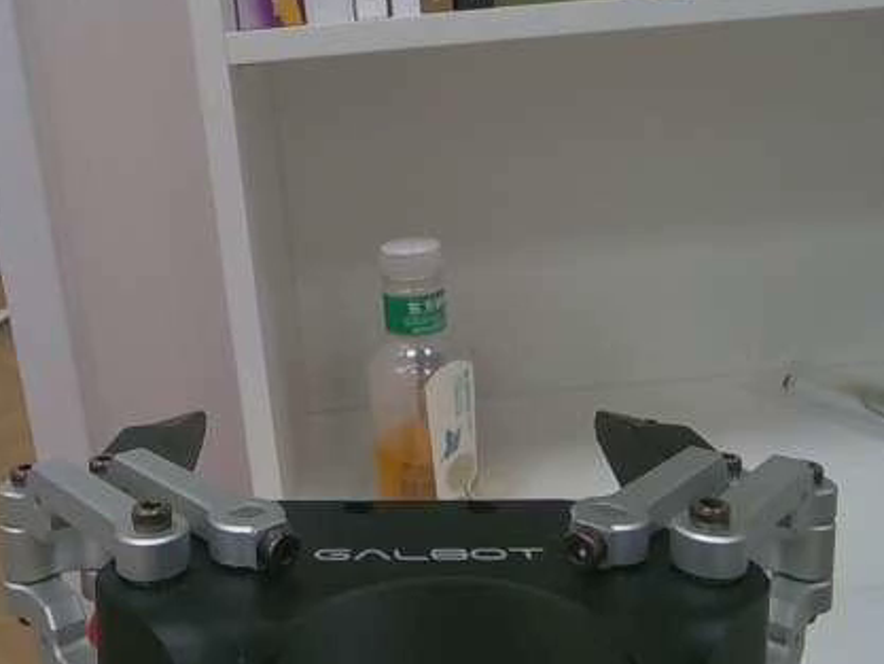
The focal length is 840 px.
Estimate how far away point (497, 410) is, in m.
0.750
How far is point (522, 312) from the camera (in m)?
0.760
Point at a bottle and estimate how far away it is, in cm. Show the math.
Location: (410, 361)
Edges: (369, 369), (467, 369)
Size in pixels = 467 - 369 = 98 px
True size ≈ 6.4 cm
Depth = focal length · true size / size in pixels = 840 · 6.4 / 98 = 54.9 cm
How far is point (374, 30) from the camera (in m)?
0.470
